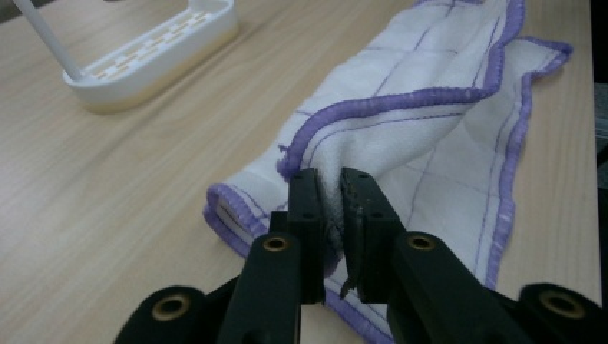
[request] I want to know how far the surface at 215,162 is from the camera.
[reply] 19.4 cm.
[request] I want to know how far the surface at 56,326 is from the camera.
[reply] 13.6 cm.
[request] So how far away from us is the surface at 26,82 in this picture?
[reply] 27.9 cm.
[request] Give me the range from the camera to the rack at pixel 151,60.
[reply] 23.5 cm.
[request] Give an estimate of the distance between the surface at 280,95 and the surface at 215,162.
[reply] 7.5 cm.
